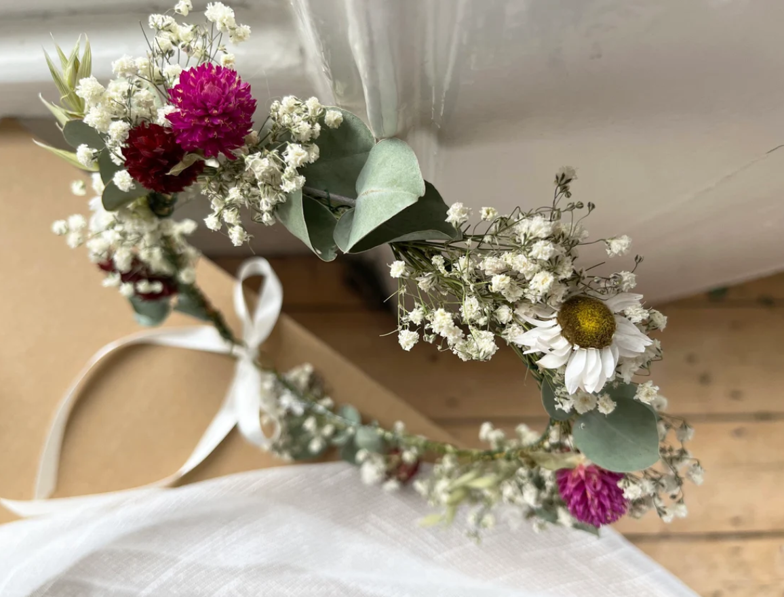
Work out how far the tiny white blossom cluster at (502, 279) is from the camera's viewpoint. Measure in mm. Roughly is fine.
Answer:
~268 millimetres
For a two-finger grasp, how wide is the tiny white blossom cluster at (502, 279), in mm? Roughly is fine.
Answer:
~81 millimetres
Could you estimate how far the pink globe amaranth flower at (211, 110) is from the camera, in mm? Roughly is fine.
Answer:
~264 millimetres
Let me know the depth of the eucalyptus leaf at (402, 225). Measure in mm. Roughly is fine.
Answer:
~288 millimetres
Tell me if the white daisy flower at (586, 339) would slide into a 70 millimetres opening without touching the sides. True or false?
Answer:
true
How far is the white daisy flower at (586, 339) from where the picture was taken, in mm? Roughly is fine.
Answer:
~267 millimetres
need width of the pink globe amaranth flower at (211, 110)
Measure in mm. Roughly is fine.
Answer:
~30 millimetres
